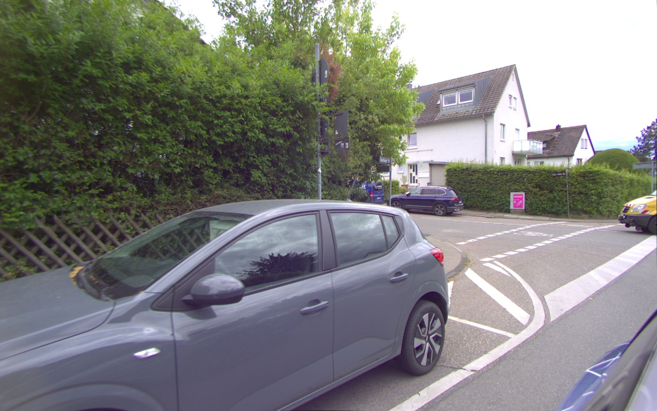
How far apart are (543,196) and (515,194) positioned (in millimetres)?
1426

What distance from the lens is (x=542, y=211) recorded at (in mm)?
20236

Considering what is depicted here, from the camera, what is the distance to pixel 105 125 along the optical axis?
449cm

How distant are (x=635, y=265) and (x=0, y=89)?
11513 millimetres

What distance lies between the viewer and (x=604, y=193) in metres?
20.1

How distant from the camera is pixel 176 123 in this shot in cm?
503

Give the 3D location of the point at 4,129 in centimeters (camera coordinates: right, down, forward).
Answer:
(-364, -78, 386)

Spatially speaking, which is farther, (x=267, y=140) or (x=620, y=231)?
(x=620, y=231)

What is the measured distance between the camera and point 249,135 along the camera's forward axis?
220 inches

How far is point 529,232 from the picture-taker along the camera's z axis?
43.4 feet

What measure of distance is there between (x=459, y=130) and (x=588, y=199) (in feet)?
37.4

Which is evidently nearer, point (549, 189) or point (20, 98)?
point (20, 98)

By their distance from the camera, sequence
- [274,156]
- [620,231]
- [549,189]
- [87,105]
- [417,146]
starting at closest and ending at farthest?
[87,105]
[274,156]
[620,231]
[549,189]
[417,146]

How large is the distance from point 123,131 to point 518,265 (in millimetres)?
8187

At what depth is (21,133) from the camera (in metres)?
4.20

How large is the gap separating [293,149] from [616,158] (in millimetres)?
28934

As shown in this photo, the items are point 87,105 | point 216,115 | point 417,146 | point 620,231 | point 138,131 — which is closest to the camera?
point 87,105

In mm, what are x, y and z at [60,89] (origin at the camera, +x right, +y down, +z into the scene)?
(-3078, -1261, 3971)

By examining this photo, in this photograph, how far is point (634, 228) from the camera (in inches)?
569

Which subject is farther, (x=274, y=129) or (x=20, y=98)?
(x=274, y=129)

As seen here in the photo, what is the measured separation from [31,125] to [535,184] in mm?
23100

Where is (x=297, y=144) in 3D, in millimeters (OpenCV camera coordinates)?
(-507, -1060, 6555)

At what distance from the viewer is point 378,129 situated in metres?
10.3
